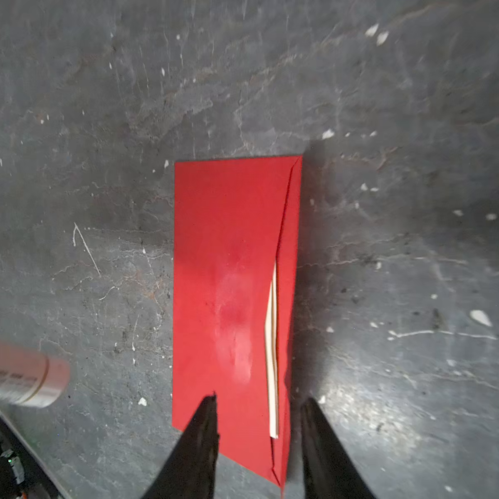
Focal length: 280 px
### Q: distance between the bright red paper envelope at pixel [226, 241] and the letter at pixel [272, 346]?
roughly 79 mm

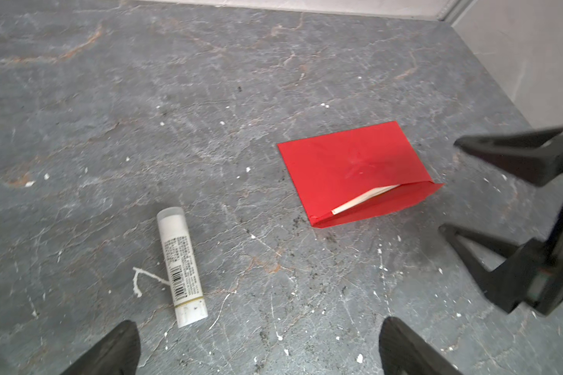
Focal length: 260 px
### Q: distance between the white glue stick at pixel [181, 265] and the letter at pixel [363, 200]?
roughly 237 mm

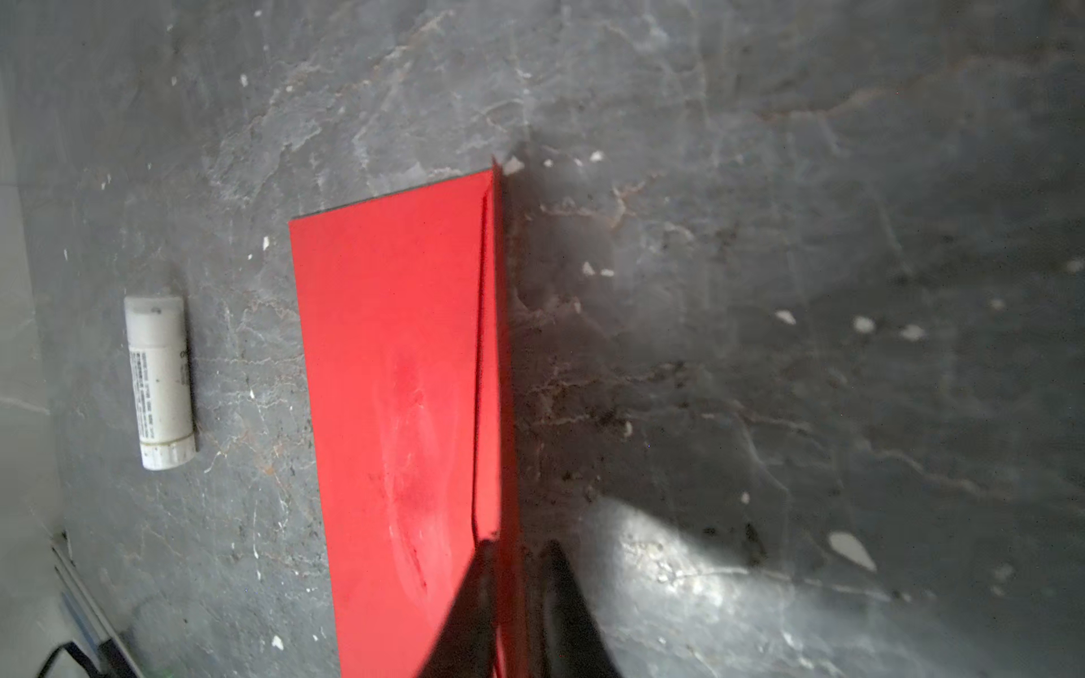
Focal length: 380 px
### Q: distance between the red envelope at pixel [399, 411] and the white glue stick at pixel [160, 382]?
roughly 183 mm

